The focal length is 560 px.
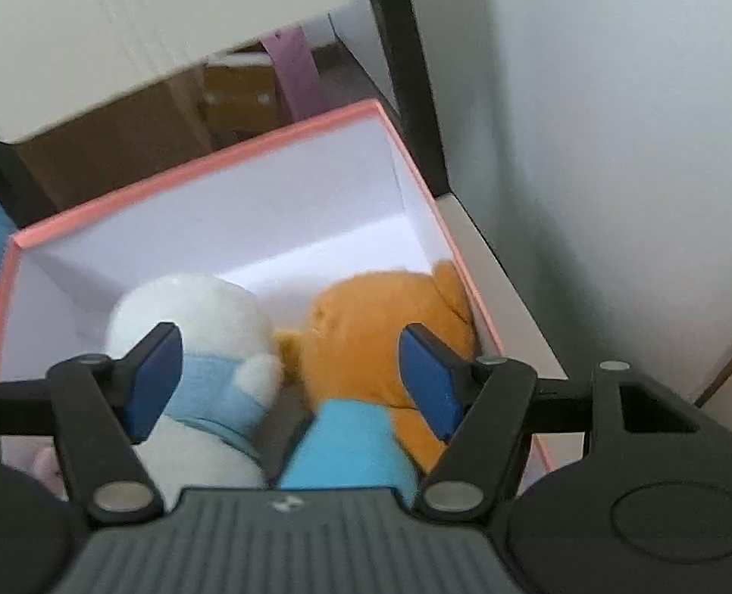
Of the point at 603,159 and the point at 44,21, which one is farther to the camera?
the point at 603,159

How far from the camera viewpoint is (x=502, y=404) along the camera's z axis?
0.278 ft

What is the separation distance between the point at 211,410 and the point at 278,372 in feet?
0.142

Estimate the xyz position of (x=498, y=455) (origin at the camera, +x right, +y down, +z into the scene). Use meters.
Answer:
(0.018, 0.021, 0.071)

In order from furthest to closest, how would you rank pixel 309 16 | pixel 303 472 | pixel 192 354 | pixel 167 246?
pixel 167 246 → pixel 309 16 → pixel 192 354 → pixel 303 472

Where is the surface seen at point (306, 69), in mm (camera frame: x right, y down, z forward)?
(-106, -425, 978)

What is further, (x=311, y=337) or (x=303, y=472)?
(x=311, y=337)

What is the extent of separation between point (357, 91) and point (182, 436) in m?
0.972

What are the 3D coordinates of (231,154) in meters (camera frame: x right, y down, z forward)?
(-0.094, -0.099, 0.372)

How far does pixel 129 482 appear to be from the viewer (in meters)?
0.060

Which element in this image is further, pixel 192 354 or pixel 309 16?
pixel 309 16

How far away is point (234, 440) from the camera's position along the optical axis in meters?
0.283

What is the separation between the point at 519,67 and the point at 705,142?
0.725 ft

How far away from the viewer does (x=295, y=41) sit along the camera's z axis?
91.8 cm

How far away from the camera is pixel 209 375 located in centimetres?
29.4

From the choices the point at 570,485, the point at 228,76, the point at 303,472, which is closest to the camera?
the point at 570,485

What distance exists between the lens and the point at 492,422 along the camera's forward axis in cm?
7.9

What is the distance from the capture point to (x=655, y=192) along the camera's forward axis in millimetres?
298

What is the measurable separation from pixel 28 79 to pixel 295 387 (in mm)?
270

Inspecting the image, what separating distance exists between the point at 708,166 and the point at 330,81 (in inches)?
39.02

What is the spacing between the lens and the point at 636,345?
1.293 ft

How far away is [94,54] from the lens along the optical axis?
0.305 meters

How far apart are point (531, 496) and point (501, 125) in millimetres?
498
